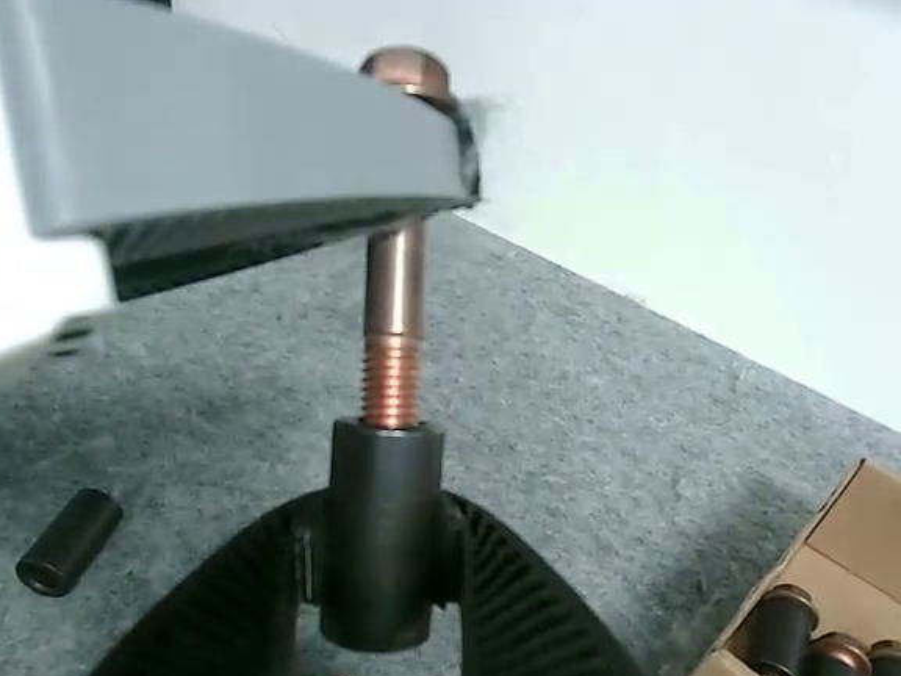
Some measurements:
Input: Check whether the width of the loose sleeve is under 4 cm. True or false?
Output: true
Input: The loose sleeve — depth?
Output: ~22.8 cm
